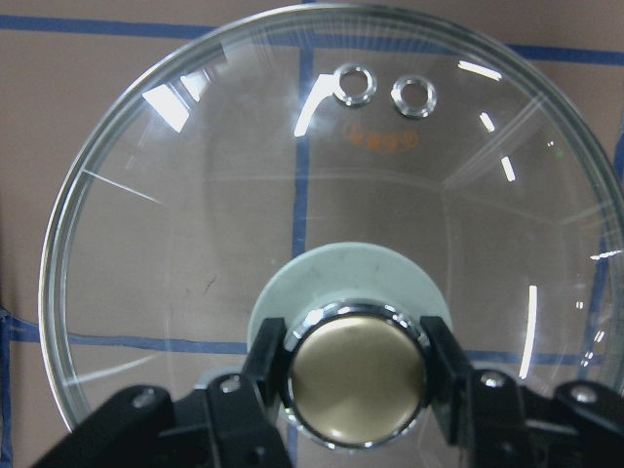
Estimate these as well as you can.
Input: How far from the camera would you say the point at 41,399 is, in mm? Leave out the unit.
Output: 375
Input: How far from the camera would you say the point at 201,240 is, in mm? Leave out the unit.
Output: 354
Input: How far from the camera would you say the point at 281,374 is, in mm? Leave out the unit.
Output: 134
Input: How far from the camera would you say the point at 306,295 is, in mm? Leave out the unit.
Output: 150
Input: How far from the camera would you say the point at 390,436 is, in mm? Leave out the unit.
Output: 132
Input: How far from the camera would you say the point at 514,438 is, in mm? Leave out the unit.
Output: 82
